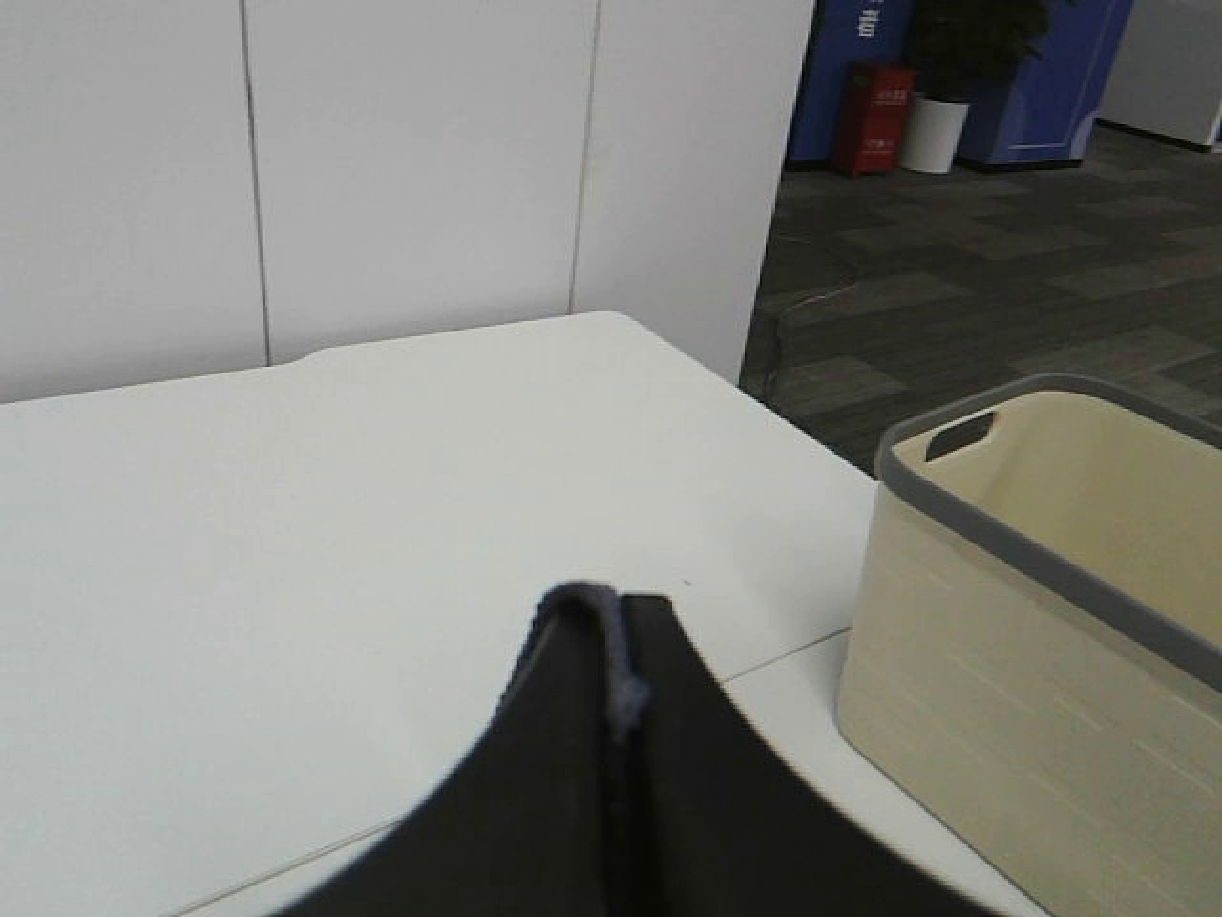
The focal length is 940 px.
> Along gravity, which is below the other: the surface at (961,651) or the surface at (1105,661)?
the surface at (961,651)
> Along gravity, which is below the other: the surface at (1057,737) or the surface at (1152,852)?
the surface at (1152,852)
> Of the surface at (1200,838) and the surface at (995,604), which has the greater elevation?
the surface at (995,604)
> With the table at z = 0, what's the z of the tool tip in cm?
38.1 cm
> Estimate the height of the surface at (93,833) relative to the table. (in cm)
0.0 cm
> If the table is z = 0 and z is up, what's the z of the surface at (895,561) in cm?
15.1 cm
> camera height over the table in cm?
46.7 cm
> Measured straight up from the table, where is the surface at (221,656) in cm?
0.0 cm
